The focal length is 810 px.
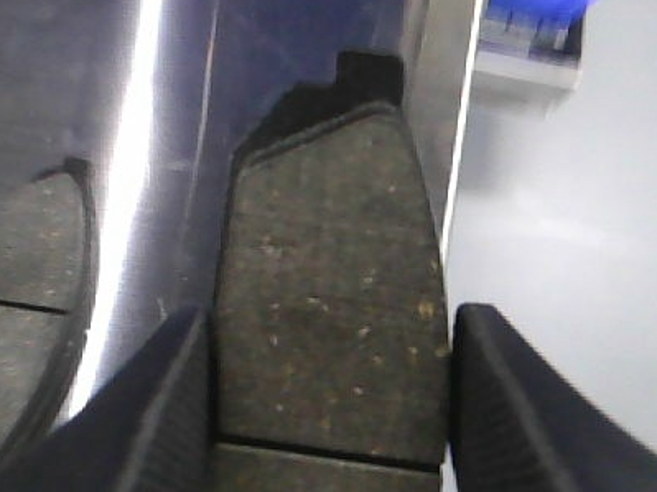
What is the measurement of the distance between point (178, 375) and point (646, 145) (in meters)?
1.155

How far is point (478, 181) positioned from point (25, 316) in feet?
3.020

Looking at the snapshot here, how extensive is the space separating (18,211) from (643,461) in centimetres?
25.7

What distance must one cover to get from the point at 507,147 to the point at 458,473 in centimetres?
108.1

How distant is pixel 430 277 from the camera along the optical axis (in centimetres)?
12.1

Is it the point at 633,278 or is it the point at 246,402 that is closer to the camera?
the point at 246,402

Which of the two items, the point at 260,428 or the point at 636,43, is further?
the point at 636,43

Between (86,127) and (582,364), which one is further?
(582,364)

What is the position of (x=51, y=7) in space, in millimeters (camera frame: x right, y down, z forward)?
(-114, -98, 328)

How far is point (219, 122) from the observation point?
315 millimetres

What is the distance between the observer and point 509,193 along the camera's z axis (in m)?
1.132

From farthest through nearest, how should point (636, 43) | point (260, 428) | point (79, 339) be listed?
point (636, 43) → point (79, 339) → point (260, 428)

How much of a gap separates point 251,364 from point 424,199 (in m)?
0.035

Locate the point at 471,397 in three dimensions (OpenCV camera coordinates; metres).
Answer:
(0.018, 0.019, 0.108)

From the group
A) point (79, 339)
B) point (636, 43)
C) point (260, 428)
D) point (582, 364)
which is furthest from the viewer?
point (636, 43)

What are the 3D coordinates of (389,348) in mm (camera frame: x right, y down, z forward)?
(9, 15, 120)

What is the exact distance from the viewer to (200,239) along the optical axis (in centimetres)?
30.2

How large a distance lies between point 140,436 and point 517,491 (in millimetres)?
40

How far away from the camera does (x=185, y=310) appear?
117mm

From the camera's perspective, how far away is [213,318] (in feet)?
0.393

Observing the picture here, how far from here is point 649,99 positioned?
1.154m

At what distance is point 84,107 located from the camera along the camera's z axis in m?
0.316

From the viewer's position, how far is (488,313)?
0.381 feet
